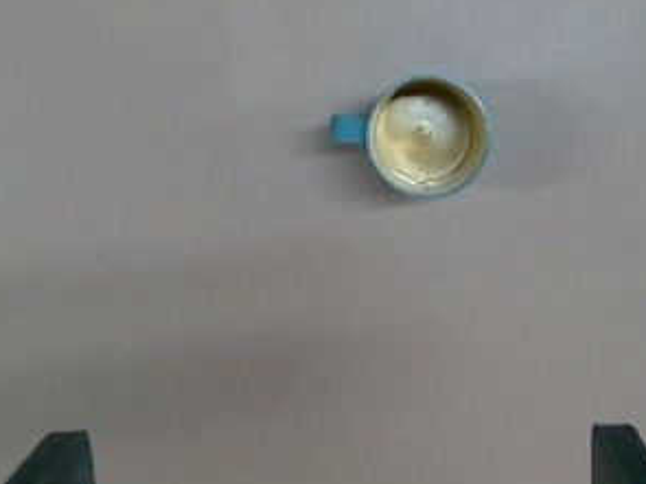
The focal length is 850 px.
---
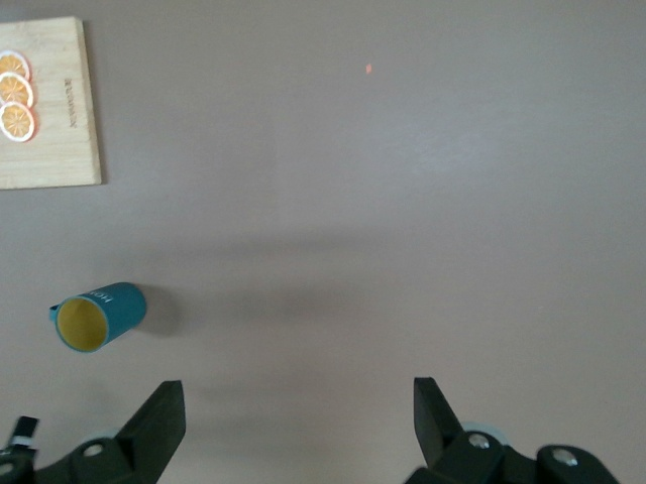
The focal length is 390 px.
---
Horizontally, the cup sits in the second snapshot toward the left.
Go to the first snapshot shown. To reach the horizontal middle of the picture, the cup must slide left.
